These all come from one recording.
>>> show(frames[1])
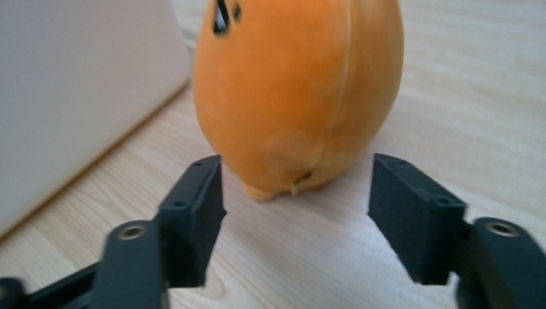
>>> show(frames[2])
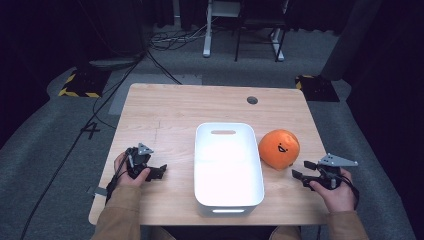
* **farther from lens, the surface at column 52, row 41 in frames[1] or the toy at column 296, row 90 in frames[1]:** surface at column 52, row 41 in frames[1]
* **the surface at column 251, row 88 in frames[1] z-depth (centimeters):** 11.0
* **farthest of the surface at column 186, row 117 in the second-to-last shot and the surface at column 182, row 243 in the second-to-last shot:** surface at column 186, row 117 in the second-to-last shot
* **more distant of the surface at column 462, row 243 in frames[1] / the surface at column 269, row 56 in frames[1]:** surface at column 269, row 56 in frames[1]
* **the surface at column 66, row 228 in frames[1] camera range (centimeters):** 18.0
